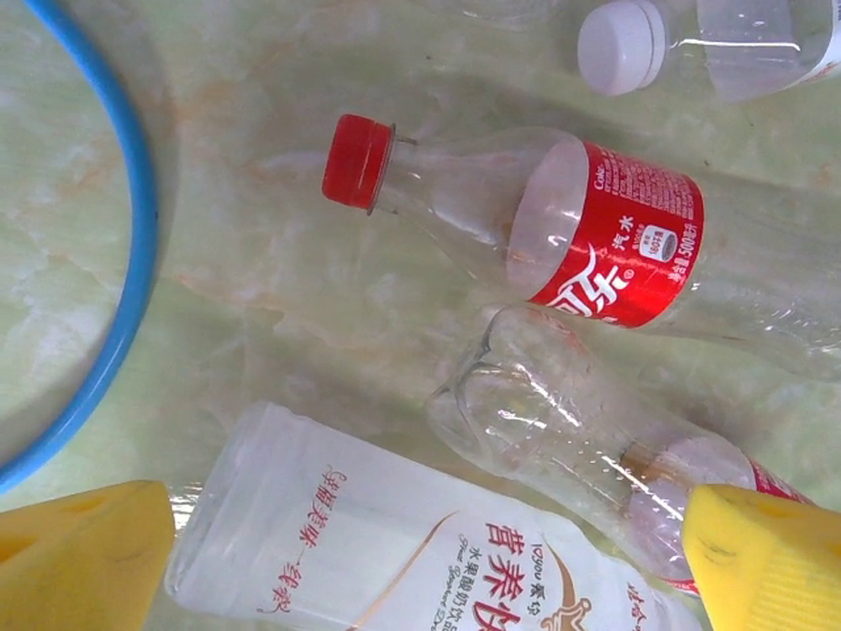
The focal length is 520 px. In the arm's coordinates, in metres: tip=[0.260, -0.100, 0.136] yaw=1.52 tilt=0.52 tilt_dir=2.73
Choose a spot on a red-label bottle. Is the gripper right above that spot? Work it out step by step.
Red-label bottle: at (605, 237)
Where the gripper would land: (368, 377)
Error right in the image ~ 0.070 m
Error up in the image ~ 0.054 m
Image right, in the arm's axes = (cos(yaw), sin(yaw)) = (cos(1.52), sin(1.52)) = (0.051, 0.999)
Image up, in the arm's axes = (-sin(yaw), cos(yaw)) = (-0.999, 0.051)
Move = error right * image right + error up * image up = 0.070 * (0.051, 0.999) + 0.054 * (-0.999, 0.051) = (-0.050, 0.073) m
Goal = tip + move = (0.260, -0.100) + (-0.050, 0.073) = (0.210, -0.027) m
Length of the move = sqrt((-0.050)**2 + 0.073**2) = 0.088 m
Lined up (within 0.02 m)? 0.088 >= 0.02, so no
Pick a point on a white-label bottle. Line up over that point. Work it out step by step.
White-label bottle: at (394, 552)
Where the gripper would land: (368, 377)
Error right in the image ~ 0.003 m
Error up in the image ~ -0.046 m
Image right, in the arm's axes = (cos(yaw), sin(yaw)) = (cos(1.52), sin(1.52)) = (0.051, 0.999)
Image up, in the arm's axes = (-sin(yaw), cos(yaw)) = (-0.999, 0.051)
Move = error right * image right + error up * image up = 0.003 * (0.051, 0.999) + (-0.046) * (-0.999, 0.051) = (0.046, 0.001) m
Goal = tip + move = (0.260, -0.100) + (0.046, 0.001) = (0.306, -0.099) m
Length of the move = sqrt(0.046**2 + 0.001**2) = 0.046 m
Lined up before moving (within 0.02 m)? 0.046 >= 0.02, so no
